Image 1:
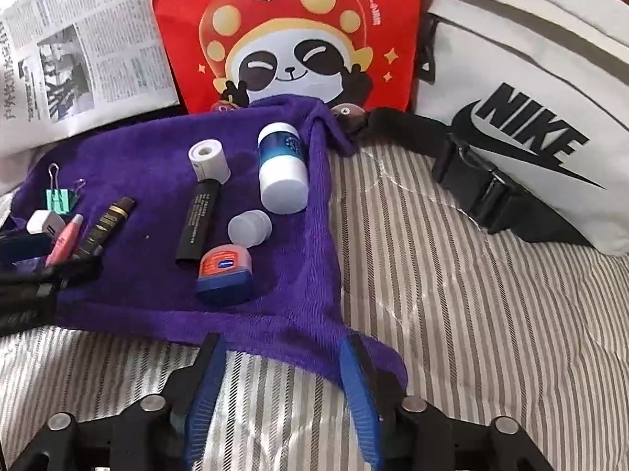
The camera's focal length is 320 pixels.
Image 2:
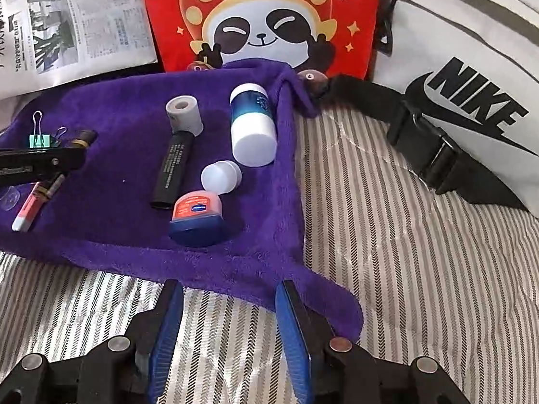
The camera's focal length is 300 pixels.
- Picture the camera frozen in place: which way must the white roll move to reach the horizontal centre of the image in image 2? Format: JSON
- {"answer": "right"}
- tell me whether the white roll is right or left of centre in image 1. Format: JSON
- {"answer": "left"}
